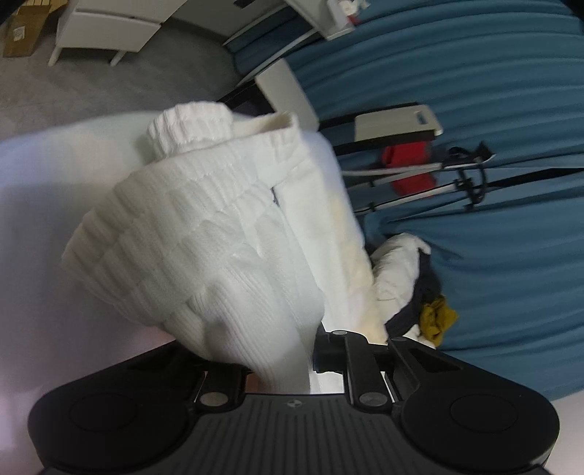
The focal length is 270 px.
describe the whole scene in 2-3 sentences A black gripper at the bottom of the view is at a bunched-up piece of white ribbed fabric, over a pale, smooth surface. Behind it are a grey floor, some pale furniture or equipment, and a long blue curtain on the right. A few red, black, white and yellow items sit in front of the curtain.
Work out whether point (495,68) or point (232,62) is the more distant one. Point (232,62).
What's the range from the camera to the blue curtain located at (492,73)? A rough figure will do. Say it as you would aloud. Thirty-six inches.
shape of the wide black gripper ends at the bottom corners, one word Rounded
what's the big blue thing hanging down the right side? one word Curtain
